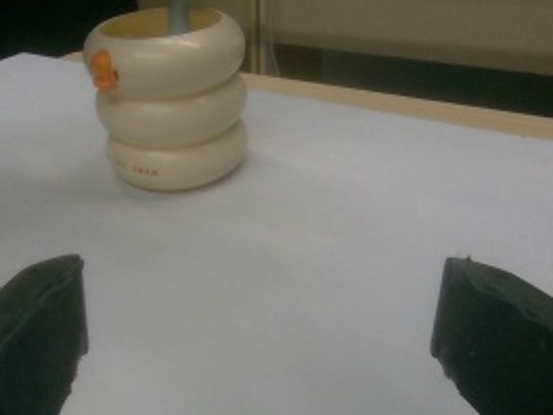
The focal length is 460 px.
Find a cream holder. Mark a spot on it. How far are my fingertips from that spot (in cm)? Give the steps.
Where the fingertips would meet: at (253, 276), depth ≈ 11.2 cm
Cream holder: at (170, 86), depth ≈ 26.8 cm
Forward = object depth - fingertip depth = 26.8 - 11.2 = 15.6 cm
Right of the fingertips ≈ -3.6 cm
Down from the fingertips ≈ -10.2 cm
Distance = √(forward² + right² + down²) = √(15.6² + (-3.6)² + (-10.2)²) = 19.0 cm
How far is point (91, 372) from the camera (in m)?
0.206
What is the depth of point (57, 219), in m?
0.302
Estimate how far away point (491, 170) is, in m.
0.315
